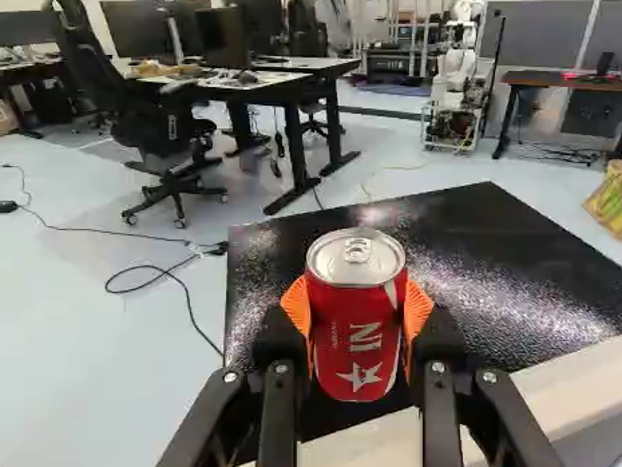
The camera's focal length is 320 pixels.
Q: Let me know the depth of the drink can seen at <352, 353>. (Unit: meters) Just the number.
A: 0.18
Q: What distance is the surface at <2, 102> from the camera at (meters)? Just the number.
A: 4.29
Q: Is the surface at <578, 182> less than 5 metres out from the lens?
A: yes
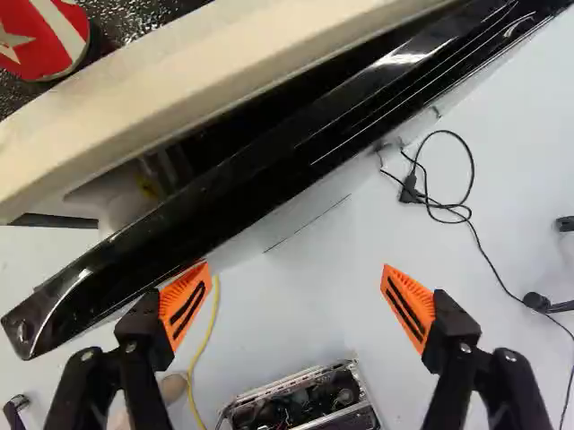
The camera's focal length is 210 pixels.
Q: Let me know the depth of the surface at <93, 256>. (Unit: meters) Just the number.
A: 0.14
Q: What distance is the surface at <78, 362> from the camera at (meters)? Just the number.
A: 0.10
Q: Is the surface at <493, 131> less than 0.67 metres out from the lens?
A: no
